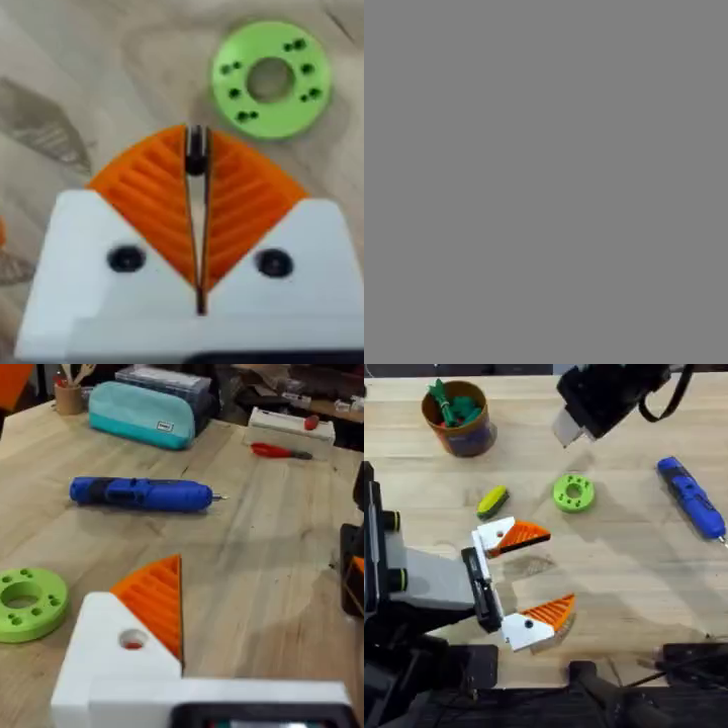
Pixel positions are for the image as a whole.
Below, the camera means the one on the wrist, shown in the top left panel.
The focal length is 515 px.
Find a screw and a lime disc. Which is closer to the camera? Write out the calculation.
Screw: at (197, 156), depth: about 18.1 cm
Lime disc: at (271, 77), depth: about 40.4 cm
Depths: 18.1 < 40.4
Answer: screw
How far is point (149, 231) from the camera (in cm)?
15.4
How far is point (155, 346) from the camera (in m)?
0.103
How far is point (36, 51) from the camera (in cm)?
41.2
